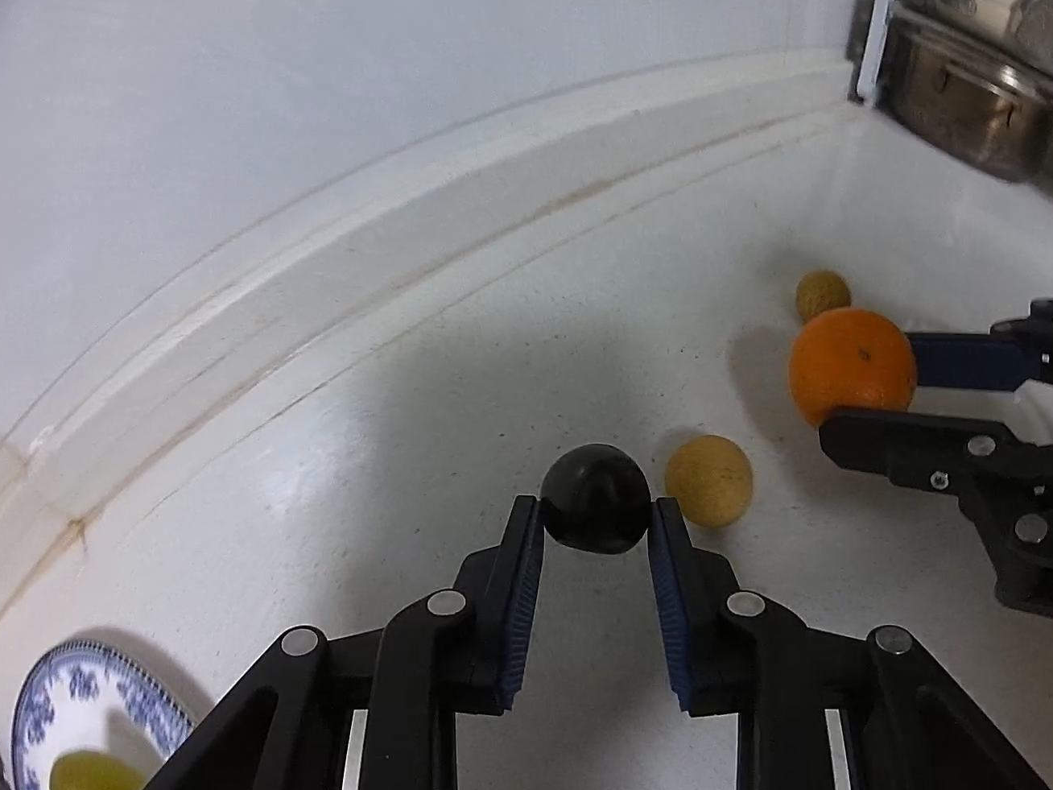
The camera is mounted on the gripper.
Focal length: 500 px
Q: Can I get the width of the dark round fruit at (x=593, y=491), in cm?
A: ~2.7 cm.
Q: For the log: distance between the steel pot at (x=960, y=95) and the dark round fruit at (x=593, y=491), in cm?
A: ~48.5 cm.
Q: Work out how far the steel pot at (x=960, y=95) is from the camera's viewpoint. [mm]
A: ~303 mm.
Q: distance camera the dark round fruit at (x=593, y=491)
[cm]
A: ~11.5 cm.
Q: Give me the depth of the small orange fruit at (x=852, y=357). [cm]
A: ~12.7 cm.
